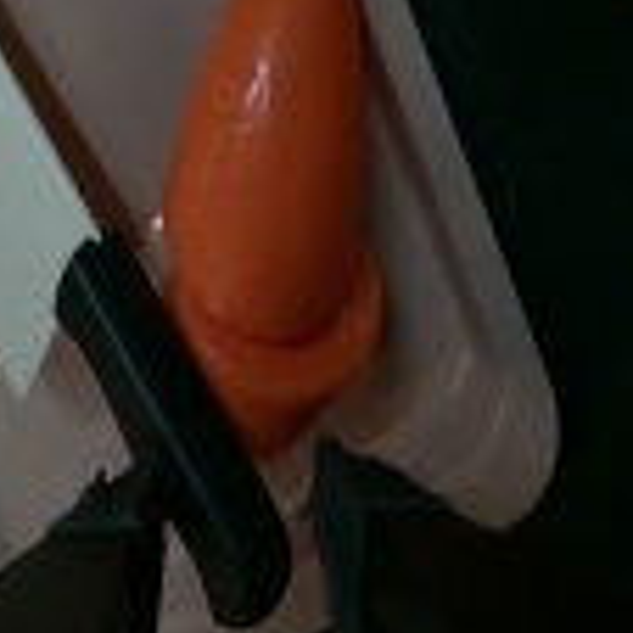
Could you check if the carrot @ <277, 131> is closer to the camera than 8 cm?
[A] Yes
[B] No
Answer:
B
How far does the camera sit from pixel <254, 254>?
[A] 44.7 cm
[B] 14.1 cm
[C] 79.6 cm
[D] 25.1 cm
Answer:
B
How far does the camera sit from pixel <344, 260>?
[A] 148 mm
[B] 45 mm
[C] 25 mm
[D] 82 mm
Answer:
A
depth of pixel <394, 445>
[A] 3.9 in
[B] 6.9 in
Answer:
B
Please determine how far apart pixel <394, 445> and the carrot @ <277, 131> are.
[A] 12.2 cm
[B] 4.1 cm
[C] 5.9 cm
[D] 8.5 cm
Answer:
C
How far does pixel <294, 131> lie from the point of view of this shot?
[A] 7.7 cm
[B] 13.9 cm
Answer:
B
